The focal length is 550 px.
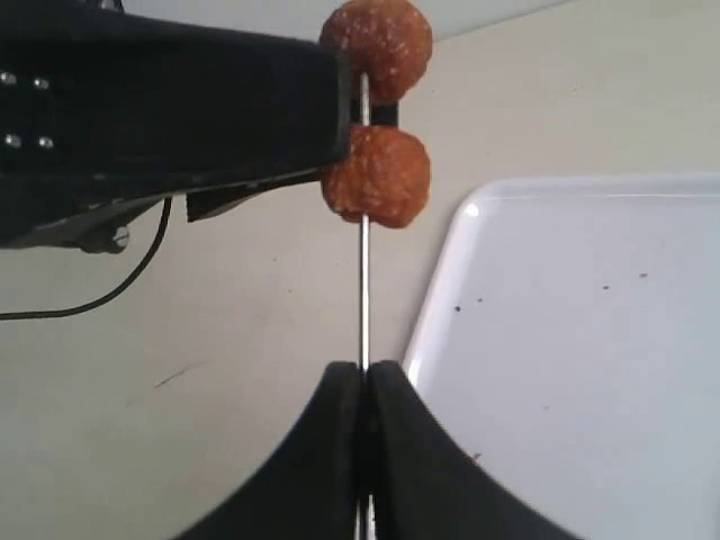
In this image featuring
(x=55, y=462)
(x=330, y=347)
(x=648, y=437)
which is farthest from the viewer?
(x=55, y=462)

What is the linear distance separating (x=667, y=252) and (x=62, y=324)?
2.164ft

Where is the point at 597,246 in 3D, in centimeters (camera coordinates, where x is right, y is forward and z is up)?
(13.9, 32.5, 0.1)

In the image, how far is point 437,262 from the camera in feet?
1.281

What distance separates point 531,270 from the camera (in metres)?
0.343

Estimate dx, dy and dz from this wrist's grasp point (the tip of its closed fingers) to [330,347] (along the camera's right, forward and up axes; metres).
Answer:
(-0.023, 0.291, -0.040)

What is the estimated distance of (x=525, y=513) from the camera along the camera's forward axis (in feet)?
0.217

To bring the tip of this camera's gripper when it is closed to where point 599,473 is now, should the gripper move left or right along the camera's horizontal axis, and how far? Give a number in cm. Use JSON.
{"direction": "right", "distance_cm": 11.4}

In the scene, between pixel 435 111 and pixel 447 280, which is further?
pixel 435 111

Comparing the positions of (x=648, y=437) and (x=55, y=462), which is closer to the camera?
(x=648, y=437)

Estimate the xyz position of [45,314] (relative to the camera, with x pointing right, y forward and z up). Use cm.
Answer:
(-40.2, 71.8, -8.5)

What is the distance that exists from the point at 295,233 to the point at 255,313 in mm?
80

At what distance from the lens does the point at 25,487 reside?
0.562 m

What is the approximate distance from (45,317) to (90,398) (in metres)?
0.210

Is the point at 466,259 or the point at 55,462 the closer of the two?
the point at 466,259

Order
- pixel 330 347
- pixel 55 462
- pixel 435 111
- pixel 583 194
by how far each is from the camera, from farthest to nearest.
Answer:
pixel 55 462
pixel 435 111
pixel 330 347
pixel 583 194

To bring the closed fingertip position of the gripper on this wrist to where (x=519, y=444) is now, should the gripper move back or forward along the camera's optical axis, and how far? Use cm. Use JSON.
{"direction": "forward", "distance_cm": 17.8}

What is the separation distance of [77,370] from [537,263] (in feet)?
1.684

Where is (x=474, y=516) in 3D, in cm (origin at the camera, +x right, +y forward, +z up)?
(1.3, 6.5, -3.1)

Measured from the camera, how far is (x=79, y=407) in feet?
1.881

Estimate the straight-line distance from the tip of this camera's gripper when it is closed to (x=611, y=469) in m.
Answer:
0.203

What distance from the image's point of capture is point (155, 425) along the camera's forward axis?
487mm

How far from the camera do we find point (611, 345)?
0.967 ft

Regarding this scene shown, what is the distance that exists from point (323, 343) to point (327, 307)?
0.098ft

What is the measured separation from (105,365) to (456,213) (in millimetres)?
411

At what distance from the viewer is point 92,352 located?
2.002 ft

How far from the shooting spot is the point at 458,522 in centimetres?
6.3
